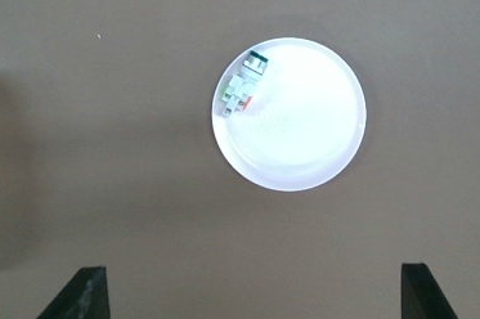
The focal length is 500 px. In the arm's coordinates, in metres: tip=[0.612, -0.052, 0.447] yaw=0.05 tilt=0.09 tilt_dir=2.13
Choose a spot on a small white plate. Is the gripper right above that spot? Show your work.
Small white plate: at (300, 130)
Spot straight below the gripper: (291, 127)
Error right in the image: about 0.012 m
Error up in the image: about -0.005 m
Image right, in the arm's axes = (cos(yaw), sin(yaw)) = (cos(0.05), sin(0.05)) = (0.999, 0.050)
Image up, in the arm's axes = (-sin(yaw), cos(yaw)) = (-0.050, 0.999)
Move = error right * image right + error up * image up = 0.012 * (0.999, 0.050) + (-0.005) * (-0.050, 0.999) = (0.012, -0.004) m
New position = tip + move = (0.612, -0.052) + (0.012, -0.004) = (0.624, -0.056) m
Distance to move = sqrt(0.012^2 + (-0.004)^2) = 0.013 m
Lined up (within 0.02 m)? 0.013 < 0.02, so yes
